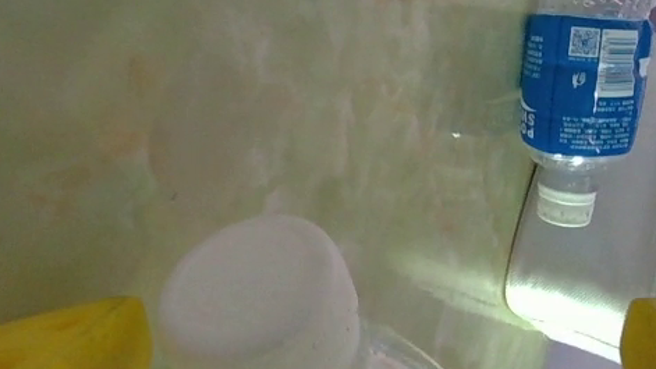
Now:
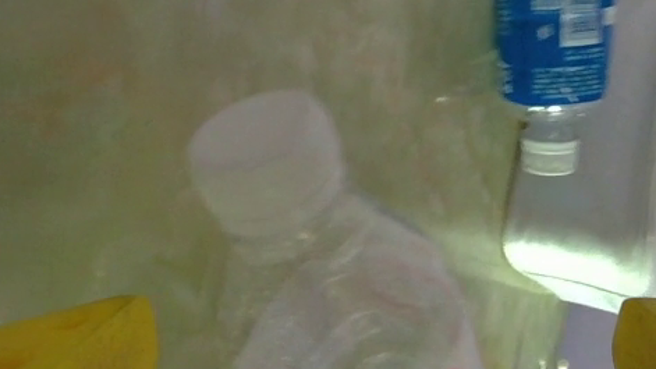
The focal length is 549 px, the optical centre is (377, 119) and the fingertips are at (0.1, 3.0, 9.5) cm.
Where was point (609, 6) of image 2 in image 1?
[645, 57]
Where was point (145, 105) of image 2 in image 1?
[175, 172]
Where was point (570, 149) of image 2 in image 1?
[588, 201]
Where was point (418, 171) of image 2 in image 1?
[438, 222]
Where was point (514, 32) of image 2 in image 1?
[544, 76]
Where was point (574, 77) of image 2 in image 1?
[603, 129]
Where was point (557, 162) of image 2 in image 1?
[574, 213]
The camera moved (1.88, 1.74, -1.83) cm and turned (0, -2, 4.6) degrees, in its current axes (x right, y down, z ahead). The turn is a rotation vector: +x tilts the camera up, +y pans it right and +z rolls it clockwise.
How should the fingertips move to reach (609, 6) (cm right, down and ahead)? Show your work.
Same point in image 1: (645, 57)
Lens distortion: small
Without the rotation = (645, 57) rotated by (0, 2, -4.6) degrees = (663, 33)
Parallax in x = 663 - 609 = 54 px
Pixels from centre = 663 - 377 = 286 px
Depth = (focal length * move right - pixels from centre * move ahead) / parallax = (549 * 1.88 - 286 * (-1.83)) / 54 = (1032.12 - (-523.38)) / 54 = 1555.5 / 54 = 28.8 cm
Right of the camera = (x - centre x) * depth / focal length = (609 - 377) * 28.8 / 549 = 12.2 cm
Down from the camera = (y - centre y) * depth / focal length = (6 - 119) * 28.8 / 549 = -5.9 cm
From the fingertips = (right, down, depth) - fingertips = (12.2, -5.9, 28.8) - (0.1, 3.0, 9.5) = (12.1, -8.9, 19.3) cm
Between the fingers? no
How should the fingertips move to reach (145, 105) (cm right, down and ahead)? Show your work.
Same point in image 1: (175, 172)
Lens distortion: small
Without the rotation = (175, 172) rotated by (0, 2, -4.6) degrees = (201, 186)
Parallax in y = 186 - 105 = 81 px
Pixels from centre = 186 - 119 = 67 px
Depth = (focal length * move down - pixels from centre * move ahead) / parallax = (549 * 1.74 - 67 * (-1.83)) / 81 = (955.26 - (-122.61)) / 81 = 1077.87 / 81 = 13.3 cm
Right of the camera = (x - centre x) * depth / focal length = (145 - 377) * 13.3 / 549 = -5.6 cm
Down from the camera = (y - centre y) * depth / focal length = (105 - 119) * 13.3 / 549 = -0.3 cm
From the fingertips = (right, down, depth) - fingertips = (-5.6, -0.3, 13.3) - (0.1, 3.0, 9.5) = (-5.7, -3.3, 3.8) cm
Between the fingers? no
